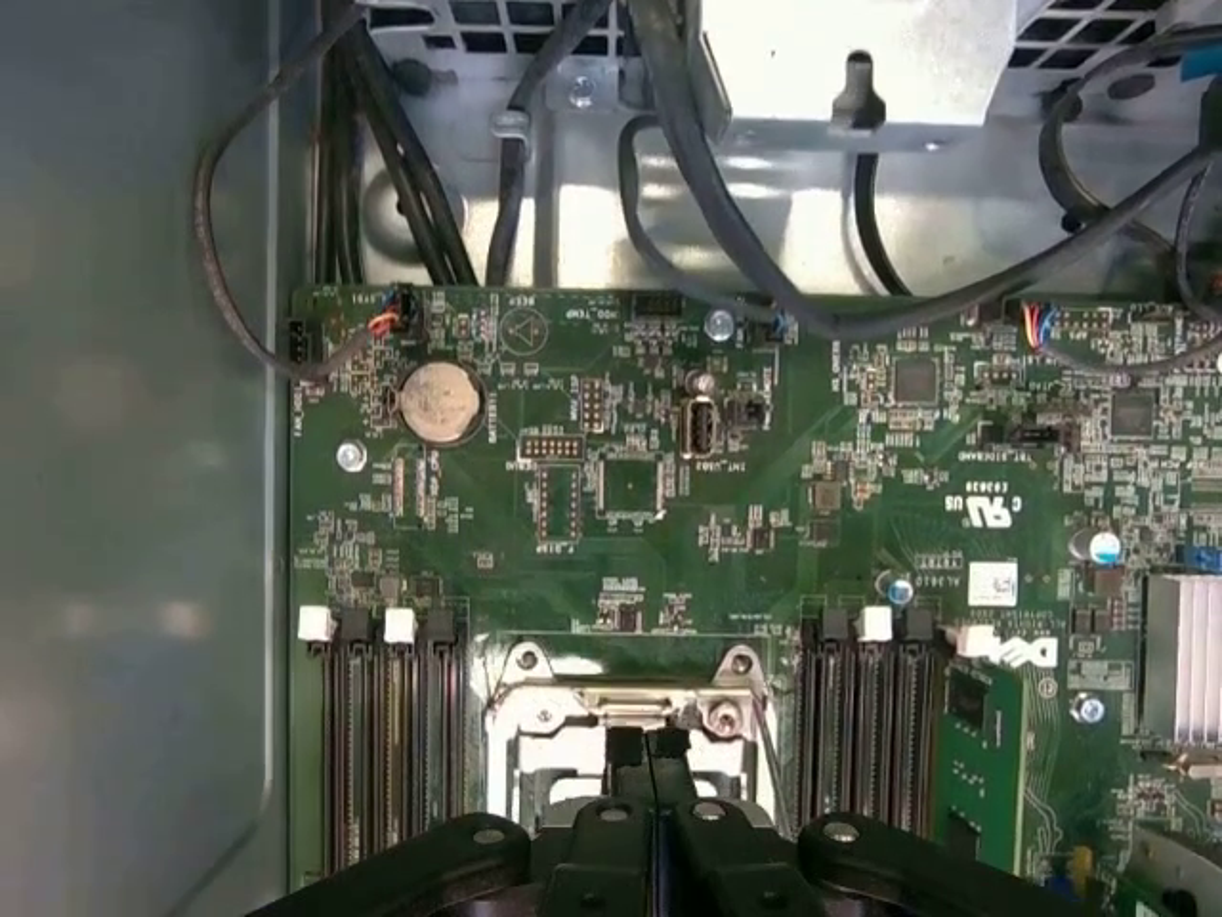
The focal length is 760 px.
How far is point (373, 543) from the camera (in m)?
0.197
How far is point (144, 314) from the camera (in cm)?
13.7
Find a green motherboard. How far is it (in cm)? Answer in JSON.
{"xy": [655, 495], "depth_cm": 19.7}
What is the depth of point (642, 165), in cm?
20.9
